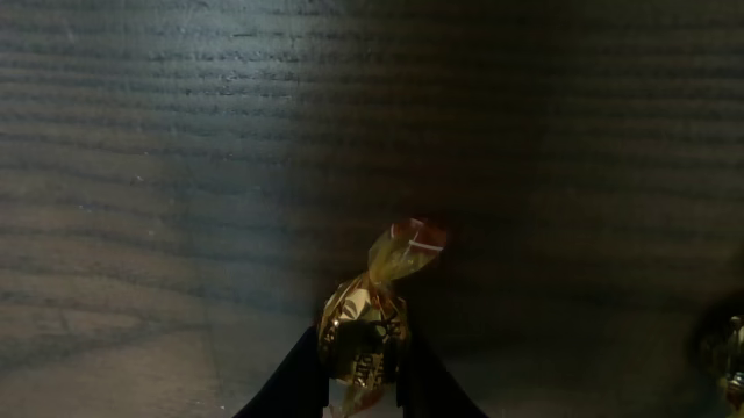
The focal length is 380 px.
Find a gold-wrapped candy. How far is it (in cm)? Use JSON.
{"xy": [363, 330], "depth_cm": 7.9}
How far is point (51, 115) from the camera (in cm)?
7.7
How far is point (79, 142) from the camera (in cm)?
7.9
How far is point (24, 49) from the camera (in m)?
0.073
